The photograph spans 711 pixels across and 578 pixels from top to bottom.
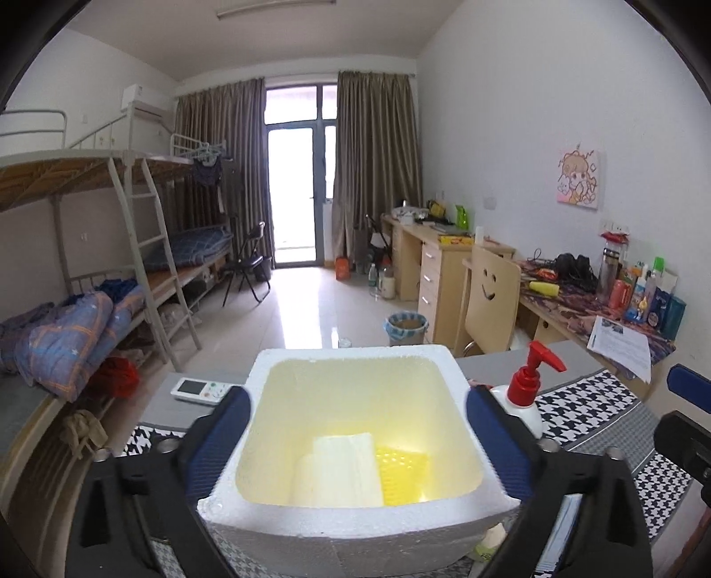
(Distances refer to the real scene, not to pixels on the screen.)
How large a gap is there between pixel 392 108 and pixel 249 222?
2.356m

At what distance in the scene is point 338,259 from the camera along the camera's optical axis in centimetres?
312.9

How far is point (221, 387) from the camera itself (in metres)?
0.389

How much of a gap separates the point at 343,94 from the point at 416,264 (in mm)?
2403

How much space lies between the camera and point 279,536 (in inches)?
3.61

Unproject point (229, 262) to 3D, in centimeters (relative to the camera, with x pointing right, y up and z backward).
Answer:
(-148.9, 55.7, -291.8)

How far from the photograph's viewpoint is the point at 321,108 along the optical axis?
281.8cm

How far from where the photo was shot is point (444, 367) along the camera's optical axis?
219 mm

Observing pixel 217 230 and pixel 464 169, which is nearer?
pixel 464 169

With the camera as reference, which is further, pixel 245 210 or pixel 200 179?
pixel 245 210

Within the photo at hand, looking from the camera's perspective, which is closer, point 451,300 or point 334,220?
point 451,300

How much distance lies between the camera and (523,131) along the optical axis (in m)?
1.205

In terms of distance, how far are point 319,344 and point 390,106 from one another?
3.026m

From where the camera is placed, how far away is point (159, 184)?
253.0cm

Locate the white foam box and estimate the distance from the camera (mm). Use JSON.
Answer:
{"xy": [356, 529], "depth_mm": 97}

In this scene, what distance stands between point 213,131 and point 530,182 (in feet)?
11.505

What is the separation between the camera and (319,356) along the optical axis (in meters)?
0.237

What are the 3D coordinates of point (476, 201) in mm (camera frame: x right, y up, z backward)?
(972, 885, -1967)
